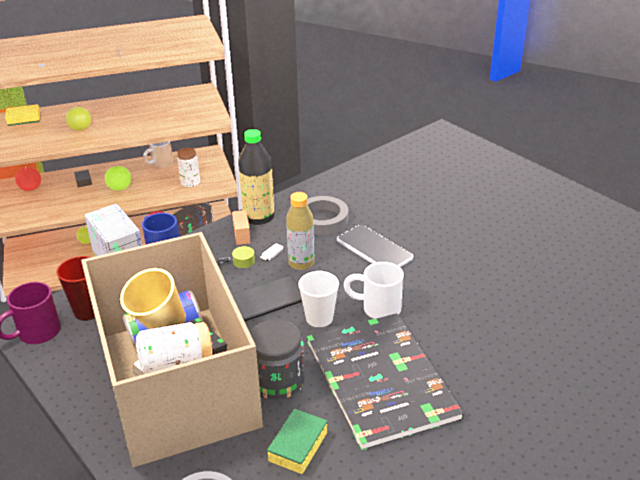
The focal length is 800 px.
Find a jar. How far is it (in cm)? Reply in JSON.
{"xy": [172, 346], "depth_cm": 111.9}
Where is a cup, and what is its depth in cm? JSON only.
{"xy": [319, 305], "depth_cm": 136.2}
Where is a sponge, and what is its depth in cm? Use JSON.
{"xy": [297, 441], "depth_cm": 116.3}
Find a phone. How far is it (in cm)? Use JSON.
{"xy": [267, 298], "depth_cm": 145.4}
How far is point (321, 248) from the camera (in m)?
1.59
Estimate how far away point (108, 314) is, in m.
1.36
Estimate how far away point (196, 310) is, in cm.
133.4
